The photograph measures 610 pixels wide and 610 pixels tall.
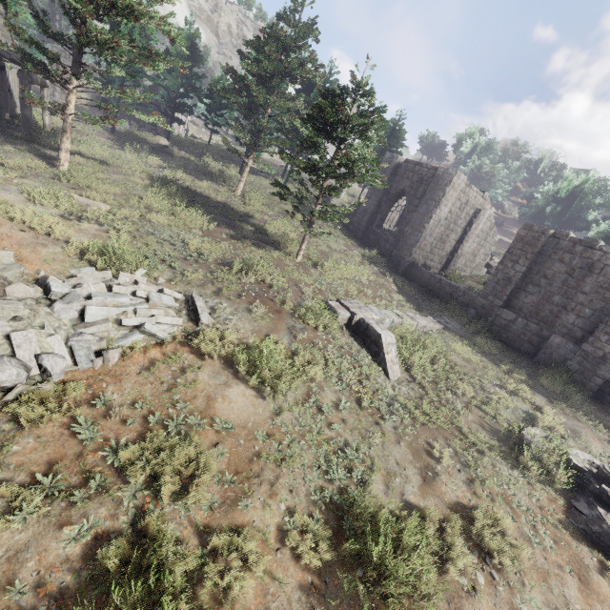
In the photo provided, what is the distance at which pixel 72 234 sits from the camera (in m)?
8.96

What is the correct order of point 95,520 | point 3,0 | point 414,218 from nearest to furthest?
point 95,520 → point 3,0 → point 414,218

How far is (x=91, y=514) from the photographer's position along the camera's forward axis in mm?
4012

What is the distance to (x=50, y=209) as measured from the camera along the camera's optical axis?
9.78 metres

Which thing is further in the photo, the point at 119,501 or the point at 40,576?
the point at 119,501

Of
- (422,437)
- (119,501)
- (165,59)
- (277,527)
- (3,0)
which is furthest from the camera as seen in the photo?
(165,59)

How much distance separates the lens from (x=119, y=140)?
23.6 m

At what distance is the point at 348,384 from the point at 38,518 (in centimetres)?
646

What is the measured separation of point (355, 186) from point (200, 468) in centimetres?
5533

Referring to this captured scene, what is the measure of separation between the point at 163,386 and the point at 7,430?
224 centimetres

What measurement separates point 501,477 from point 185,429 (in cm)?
767

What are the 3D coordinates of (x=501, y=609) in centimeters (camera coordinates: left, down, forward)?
(-328, 507, 508)

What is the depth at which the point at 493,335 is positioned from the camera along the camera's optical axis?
52.4 ft

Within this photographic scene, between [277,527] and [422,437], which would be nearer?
[277,527]

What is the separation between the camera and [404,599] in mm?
4777

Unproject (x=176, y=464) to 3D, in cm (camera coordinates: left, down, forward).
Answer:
(198, 247, 471)

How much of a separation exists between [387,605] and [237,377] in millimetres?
4639

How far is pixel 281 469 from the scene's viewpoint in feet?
18.2

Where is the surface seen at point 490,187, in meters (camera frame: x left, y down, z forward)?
(-37.51, -23.82, 61.72)

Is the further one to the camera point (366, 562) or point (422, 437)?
point (422, 437)

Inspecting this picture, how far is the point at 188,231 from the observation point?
12.6 m

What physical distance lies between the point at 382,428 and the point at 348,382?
142 centimetres

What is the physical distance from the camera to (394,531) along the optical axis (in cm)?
563
